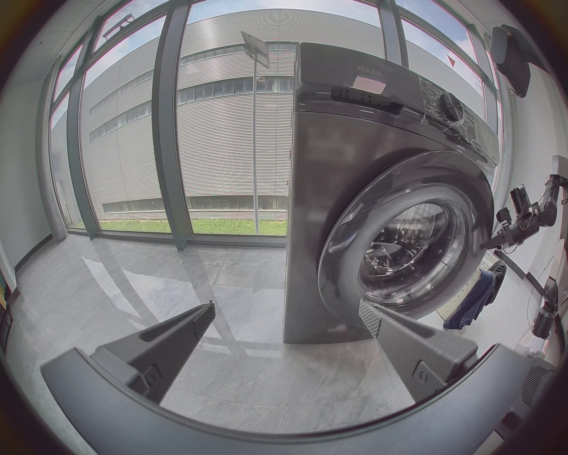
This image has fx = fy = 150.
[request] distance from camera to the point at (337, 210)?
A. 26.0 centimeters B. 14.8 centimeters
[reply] A. 26.0 centimeters
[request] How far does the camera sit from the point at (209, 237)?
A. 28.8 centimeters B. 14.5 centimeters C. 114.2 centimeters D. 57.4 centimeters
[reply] C. 114.2 centimeters
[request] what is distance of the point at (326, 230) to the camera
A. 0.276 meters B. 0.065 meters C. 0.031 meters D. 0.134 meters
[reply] A. 0.276 meters
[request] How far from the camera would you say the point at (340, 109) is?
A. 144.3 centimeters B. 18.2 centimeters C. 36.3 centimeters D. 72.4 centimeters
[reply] B. 18.2 centimeters
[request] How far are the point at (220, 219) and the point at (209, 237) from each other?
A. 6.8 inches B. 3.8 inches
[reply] A. 6.8 inches
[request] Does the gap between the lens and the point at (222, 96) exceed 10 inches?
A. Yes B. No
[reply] A. Yes
